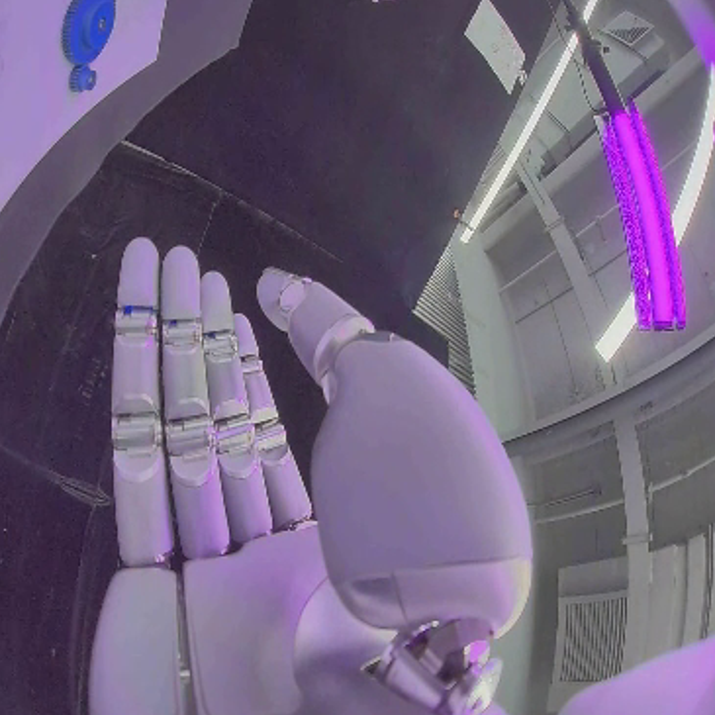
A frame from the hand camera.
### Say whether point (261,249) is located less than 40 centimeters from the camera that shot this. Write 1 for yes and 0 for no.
0

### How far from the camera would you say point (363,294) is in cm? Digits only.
104.9

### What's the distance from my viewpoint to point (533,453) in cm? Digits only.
168.5

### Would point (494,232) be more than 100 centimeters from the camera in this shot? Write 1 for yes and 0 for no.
1

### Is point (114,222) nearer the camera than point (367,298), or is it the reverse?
point (114,222)

